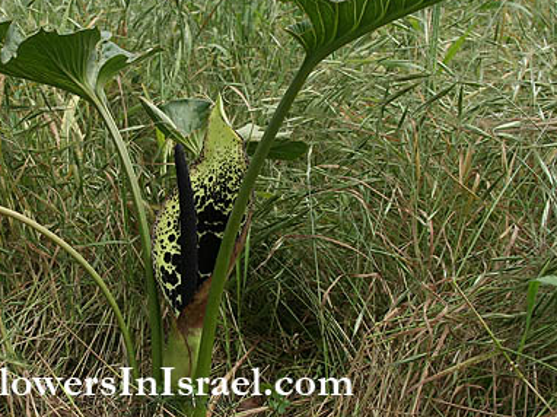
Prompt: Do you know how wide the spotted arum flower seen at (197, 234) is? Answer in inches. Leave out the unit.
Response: 3.1

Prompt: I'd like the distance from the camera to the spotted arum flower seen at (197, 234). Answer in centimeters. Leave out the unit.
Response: 108.1

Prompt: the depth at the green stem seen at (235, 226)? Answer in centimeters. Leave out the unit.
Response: 99.6

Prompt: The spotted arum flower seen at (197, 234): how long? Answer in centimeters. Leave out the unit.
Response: 25.5

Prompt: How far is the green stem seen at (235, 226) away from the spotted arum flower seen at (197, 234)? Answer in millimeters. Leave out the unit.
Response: 91

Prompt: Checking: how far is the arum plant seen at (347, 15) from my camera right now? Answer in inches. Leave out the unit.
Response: 35.6

